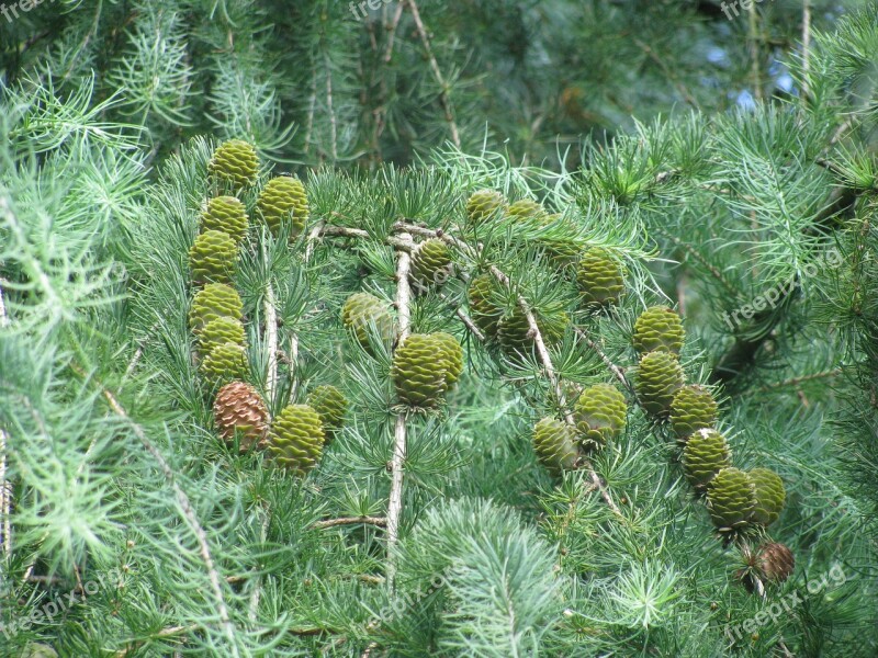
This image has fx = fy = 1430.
Query: What's the distance from my viewpoint to the brown dried cone at pixel column 240, row 415?
Result: Its depth is about 61.5 cm.
Query: From where this photo was taken, how far away is the conifer branch at pixel column 401, row 418?
Result: Around 64.6 cm.
Query: which one is more distant the spot at pixel column 197, row 517 or the spot at pixel column 407, row 385
Result: The farther one is the spot at pixel column 407, row 385.
Query: Tell me how far it is between the green pine cone at pixel column 296, row 439 and the conifer branch at pixel column 401, row 418.
Result: Close to 5.5 cm.
